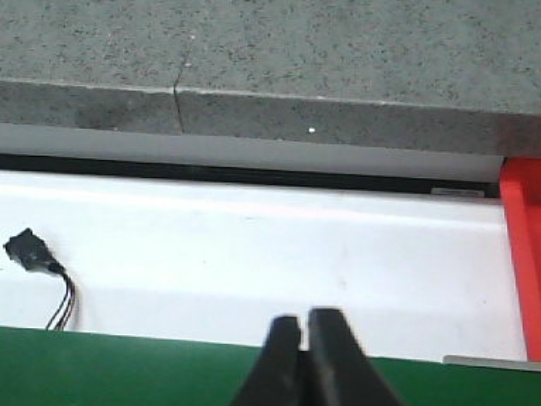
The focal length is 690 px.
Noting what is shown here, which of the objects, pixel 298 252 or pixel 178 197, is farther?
pixel 178 197

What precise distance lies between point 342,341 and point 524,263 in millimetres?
354

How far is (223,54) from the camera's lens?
1.571 feet

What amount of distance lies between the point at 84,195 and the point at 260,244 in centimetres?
14.2

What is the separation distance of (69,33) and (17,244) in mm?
153

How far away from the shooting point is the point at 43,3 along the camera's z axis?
532 millimetres

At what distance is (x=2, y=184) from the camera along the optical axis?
536 mm

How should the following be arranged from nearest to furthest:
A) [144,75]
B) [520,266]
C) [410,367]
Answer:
1. [410,367]
2. [520,266]
3. [144,75]

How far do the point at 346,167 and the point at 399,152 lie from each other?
4.3cm

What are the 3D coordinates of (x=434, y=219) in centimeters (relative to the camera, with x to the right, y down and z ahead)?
(11.7, 1.2, 48.9)

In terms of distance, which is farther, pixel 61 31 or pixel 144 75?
pixel 61 31

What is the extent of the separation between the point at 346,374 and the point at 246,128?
38.5 cm

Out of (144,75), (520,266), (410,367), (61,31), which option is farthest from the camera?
(61,31)

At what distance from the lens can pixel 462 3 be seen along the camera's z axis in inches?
20.00

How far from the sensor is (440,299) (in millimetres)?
443

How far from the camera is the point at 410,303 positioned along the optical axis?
17.40 inches

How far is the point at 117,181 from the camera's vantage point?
53.4 centimetres

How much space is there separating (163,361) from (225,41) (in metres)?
0.239

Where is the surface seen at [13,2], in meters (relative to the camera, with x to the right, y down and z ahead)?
(-0.194, -0.152, 0.535)

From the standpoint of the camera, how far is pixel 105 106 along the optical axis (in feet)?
1.555

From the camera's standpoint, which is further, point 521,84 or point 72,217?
point 72,217

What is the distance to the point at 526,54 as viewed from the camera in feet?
1.511

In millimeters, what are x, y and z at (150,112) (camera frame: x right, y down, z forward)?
(-81, -61, 471)
